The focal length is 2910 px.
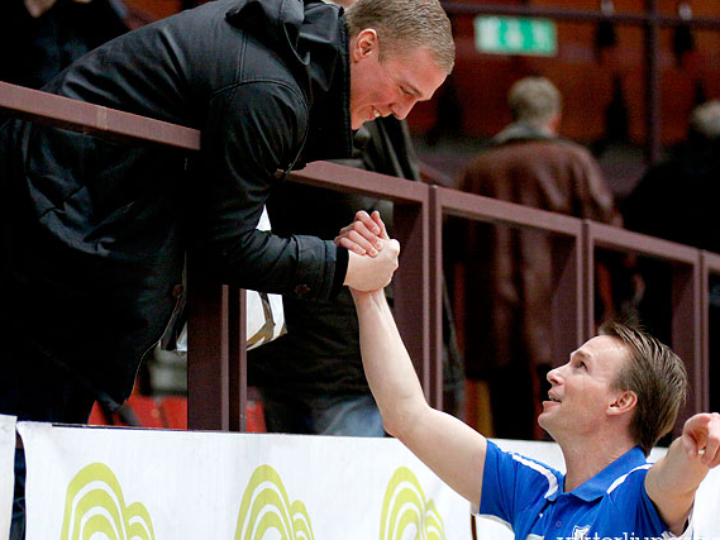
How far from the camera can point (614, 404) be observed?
5.90m

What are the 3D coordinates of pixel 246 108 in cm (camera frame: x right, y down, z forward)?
(-21, -29, 524)

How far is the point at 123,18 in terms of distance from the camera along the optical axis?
8104 millimetres

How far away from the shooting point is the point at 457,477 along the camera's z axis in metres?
6.07

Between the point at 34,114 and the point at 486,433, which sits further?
the point at 486,433

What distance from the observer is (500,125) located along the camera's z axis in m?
16.6

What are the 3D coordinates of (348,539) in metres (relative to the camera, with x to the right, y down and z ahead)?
(-0.03, 0.60, 6.47)

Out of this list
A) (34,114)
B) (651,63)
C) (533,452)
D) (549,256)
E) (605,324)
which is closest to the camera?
(34,114)

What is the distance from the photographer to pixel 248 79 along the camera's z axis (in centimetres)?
525

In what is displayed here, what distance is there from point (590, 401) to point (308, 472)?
70 centimetres

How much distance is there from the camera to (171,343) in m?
6.06

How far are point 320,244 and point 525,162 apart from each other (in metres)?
4.92

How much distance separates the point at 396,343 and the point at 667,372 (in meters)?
0.58

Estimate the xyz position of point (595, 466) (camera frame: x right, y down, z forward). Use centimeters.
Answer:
(47, 39, 580)

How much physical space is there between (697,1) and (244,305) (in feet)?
40.7

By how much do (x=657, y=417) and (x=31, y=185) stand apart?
1.44m

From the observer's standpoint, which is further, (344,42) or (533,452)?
(533,452)

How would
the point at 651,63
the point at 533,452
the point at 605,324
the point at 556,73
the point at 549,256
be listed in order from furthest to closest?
the point at 556,73 > the point at 651,63 > the point at 549,256 > the point at 533,452 > the point at 605,324

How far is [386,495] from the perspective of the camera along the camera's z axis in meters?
6.72

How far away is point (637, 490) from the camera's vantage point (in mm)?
5371

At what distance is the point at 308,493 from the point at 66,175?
1.19m

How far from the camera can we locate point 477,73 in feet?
54.2
